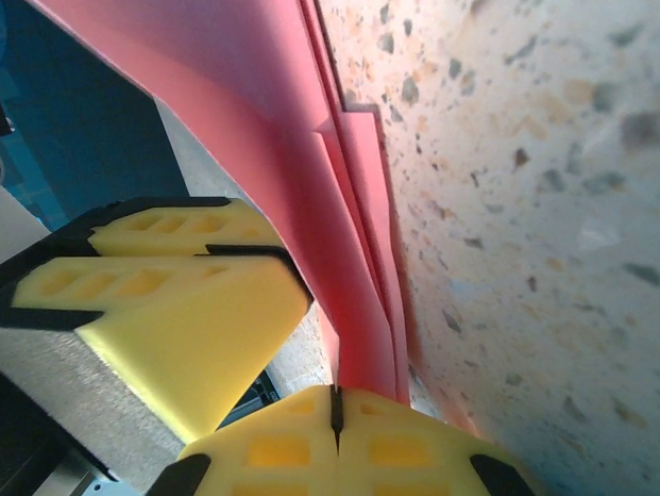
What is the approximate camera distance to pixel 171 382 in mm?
80

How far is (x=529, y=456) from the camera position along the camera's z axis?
0.194ft

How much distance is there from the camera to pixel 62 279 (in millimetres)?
93

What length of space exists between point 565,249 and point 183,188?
63.1cm

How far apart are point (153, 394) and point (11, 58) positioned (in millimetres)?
614

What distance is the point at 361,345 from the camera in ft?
0.285

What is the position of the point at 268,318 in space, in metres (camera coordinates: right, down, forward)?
(-0.013, 0.015, 0.086)

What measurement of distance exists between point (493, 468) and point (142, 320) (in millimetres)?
63

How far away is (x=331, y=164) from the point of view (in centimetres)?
7.5

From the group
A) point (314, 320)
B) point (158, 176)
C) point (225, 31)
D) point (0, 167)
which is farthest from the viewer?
point (158, 176)

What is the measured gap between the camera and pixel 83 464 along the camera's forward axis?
0.116 metres

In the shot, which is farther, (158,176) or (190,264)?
(158,176)

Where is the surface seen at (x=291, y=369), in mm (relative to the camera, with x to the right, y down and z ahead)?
(-25, 79, 269)

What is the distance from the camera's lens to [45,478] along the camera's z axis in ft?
0.367

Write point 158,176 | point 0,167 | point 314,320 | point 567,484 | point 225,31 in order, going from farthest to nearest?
point 158,176, point 314,320, point 0,167, point 225,31, point 567,484

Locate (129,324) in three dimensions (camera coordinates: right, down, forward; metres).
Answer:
(-0.037, 0.014, 0.075)

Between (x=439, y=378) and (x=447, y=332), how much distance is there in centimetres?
1.4

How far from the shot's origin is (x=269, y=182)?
8.0 cm

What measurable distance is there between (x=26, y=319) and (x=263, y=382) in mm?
439

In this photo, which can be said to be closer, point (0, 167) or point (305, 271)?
point (305, 271)

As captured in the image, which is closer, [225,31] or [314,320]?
[225,31]

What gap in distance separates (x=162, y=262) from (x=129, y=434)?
1.46 inches

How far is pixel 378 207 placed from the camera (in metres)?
0.071
